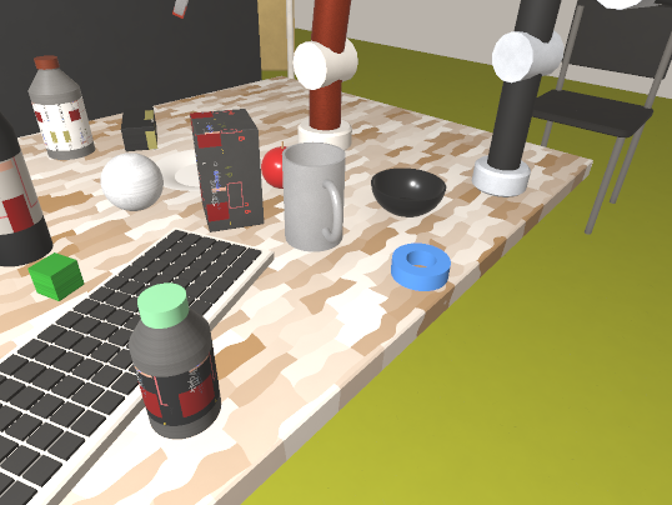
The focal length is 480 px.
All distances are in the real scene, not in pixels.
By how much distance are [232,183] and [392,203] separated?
0.633 ft

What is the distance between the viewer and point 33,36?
2.802 feet

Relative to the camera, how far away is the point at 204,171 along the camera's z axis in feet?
1.771

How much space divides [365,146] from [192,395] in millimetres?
583

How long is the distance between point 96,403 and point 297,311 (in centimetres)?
18.5

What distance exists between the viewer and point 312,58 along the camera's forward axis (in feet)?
2.351

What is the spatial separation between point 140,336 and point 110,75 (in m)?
0.853

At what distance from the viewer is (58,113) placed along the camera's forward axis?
710mm

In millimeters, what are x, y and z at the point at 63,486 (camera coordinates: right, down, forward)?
(-171, 147, 310)

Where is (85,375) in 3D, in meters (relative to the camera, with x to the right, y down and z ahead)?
(-0.192, 0.094, 0.377)

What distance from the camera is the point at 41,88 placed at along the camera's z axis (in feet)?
2.273

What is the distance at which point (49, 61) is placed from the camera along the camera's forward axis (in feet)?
2.259

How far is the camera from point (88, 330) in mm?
417

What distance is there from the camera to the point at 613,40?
202.5 centimetres

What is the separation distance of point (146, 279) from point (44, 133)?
1.353 feet

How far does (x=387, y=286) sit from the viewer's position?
50.5 cm

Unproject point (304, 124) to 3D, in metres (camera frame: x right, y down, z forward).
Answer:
(-0.053, -0.216, 0.809)

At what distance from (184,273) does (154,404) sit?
0.580 feet
